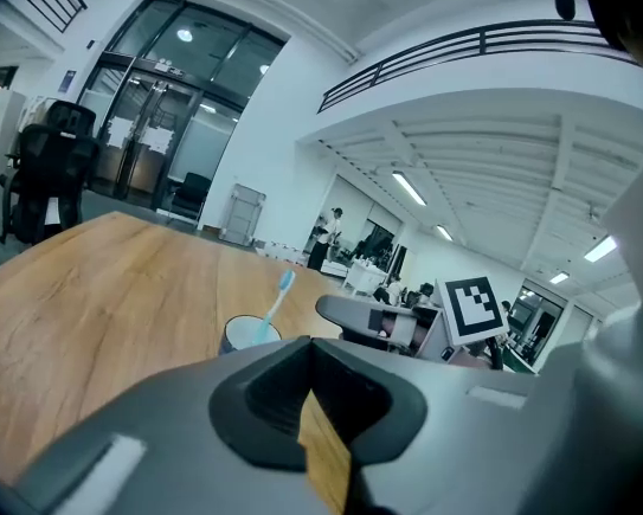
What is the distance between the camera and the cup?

0.20 m

